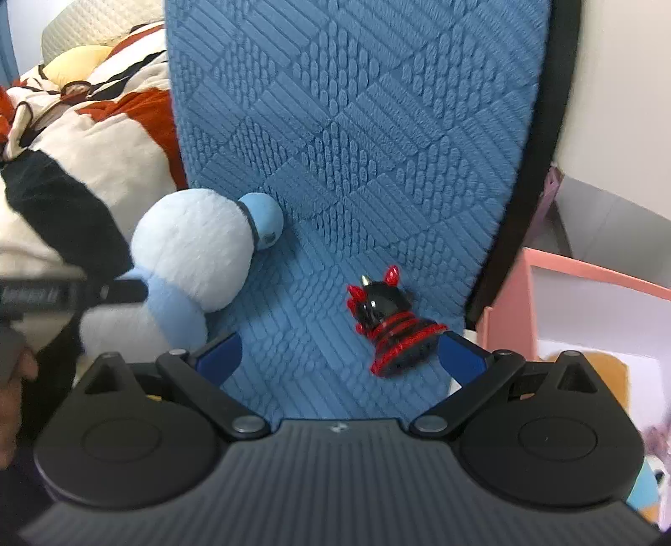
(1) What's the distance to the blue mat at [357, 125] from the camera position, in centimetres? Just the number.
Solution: 22.7
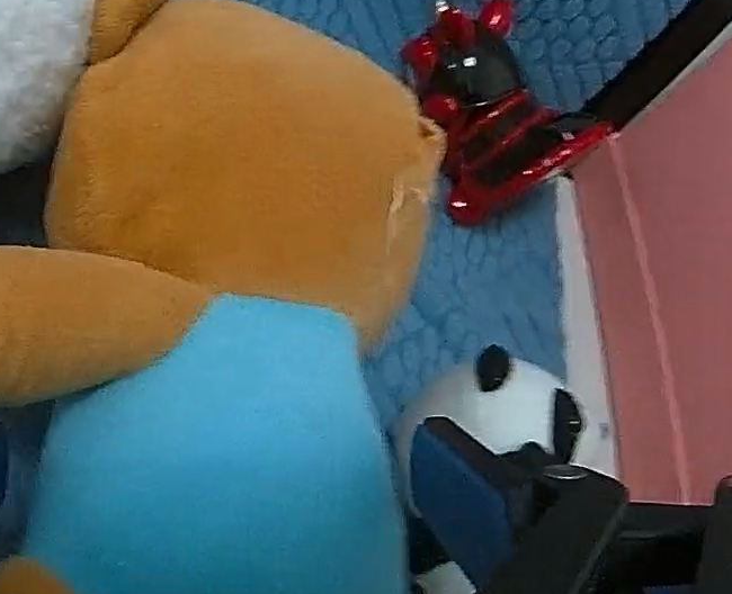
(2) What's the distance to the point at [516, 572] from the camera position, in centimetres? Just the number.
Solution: 8.4
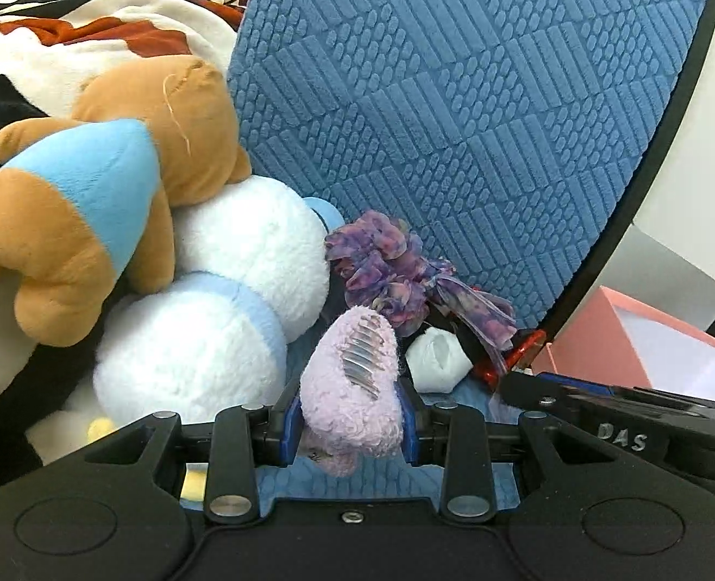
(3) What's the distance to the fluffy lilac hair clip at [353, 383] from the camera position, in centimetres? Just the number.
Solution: 13.2
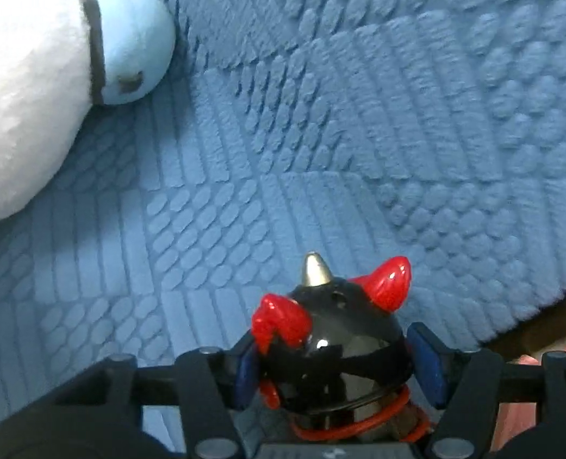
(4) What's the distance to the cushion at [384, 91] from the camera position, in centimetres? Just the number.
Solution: 15.0
